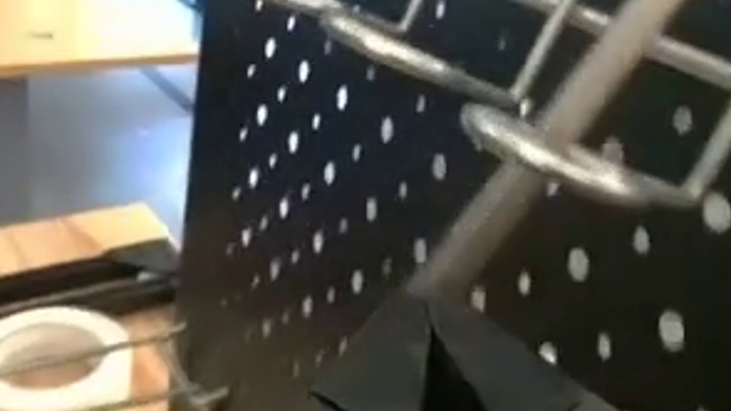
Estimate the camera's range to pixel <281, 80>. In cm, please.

Approximately 27.6cm.

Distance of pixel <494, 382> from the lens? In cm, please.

Approximately 7.7cm.

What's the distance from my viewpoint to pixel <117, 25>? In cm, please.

Approximately 186.0cm.

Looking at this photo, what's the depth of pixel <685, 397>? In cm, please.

Approximately 15.0cm.

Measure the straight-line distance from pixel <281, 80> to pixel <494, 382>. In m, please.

Approximately 0.212m.

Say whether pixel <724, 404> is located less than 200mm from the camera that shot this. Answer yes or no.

Yes.

